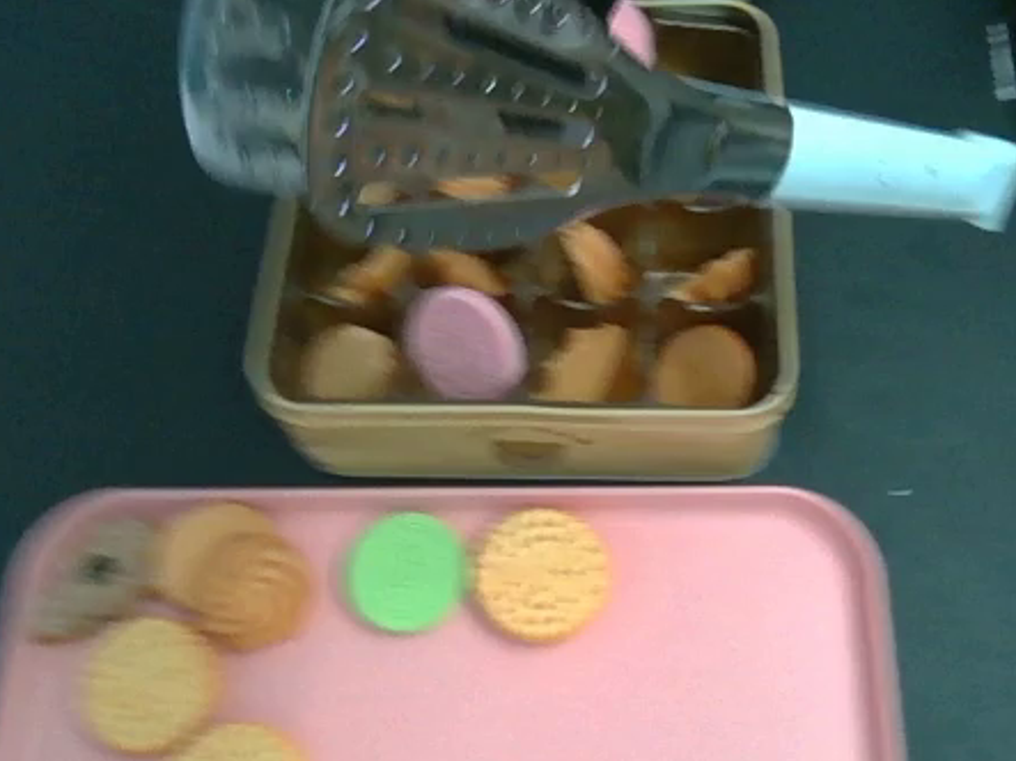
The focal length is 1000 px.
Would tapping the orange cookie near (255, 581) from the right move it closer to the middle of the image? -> no
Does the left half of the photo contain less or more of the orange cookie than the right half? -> more
